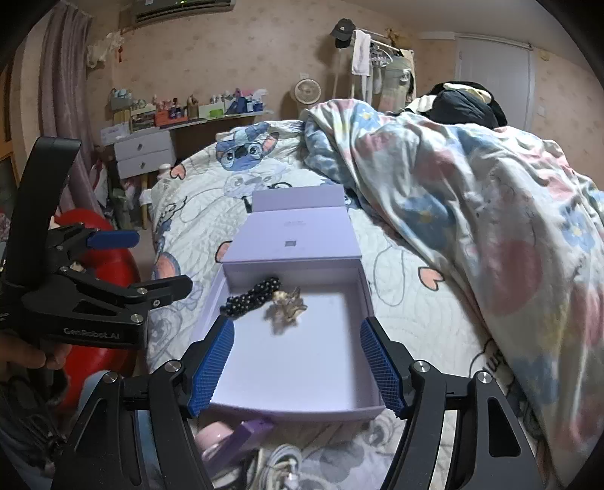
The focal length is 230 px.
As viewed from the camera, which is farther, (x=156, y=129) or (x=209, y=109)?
(x=209, y=109)

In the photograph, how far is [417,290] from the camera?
35.1cm

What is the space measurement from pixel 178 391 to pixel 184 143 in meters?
1.82

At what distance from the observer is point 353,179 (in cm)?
62.1

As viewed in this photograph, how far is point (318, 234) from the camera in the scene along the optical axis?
40.8 cm

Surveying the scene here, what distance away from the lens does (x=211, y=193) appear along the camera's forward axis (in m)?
0.61

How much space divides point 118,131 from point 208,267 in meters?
1.44

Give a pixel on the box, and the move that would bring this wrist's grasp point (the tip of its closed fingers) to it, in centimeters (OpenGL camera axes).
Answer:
(302,362), offset (0.5, -9.8, -14.8)

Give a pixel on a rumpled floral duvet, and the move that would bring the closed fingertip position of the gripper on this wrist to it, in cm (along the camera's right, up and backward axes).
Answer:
(472, 189), offset (33.0, 16.7, -20.7)

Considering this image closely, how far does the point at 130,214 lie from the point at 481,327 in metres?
1.87

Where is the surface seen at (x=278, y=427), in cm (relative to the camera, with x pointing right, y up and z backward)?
(-2.3, -19.6, -21.6)

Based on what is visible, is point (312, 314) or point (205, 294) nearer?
point (312, 314)

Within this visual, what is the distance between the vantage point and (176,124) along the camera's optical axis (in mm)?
1209

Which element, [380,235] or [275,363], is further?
[380,235]

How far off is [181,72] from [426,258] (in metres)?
2.00

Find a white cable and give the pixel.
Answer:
[283, 467]

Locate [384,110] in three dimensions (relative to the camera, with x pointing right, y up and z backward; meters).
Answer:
(0.699, 1.188, -1.512)

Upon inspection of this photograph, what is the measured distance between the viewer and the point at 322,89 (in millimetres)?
1687

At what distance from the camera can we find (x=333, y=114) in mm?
711

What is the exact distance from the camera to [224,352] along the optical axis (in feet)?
0.34
